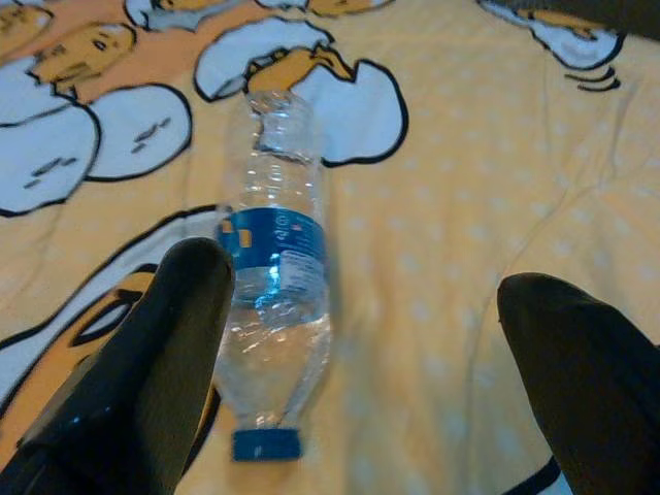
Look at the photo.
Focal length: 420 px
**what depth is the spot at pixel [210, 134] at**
about 32.7 centimetres

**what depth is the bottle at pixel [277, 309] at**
about 19.4 centimetres

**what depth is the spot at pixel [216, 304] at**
about 9.0 centimetres

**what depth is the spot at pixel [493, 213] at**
about 25.2 centimetres

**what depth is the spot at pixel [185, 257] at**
about 9.1 centimetres

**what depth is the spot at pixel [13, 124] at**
about 38.0 centimetres

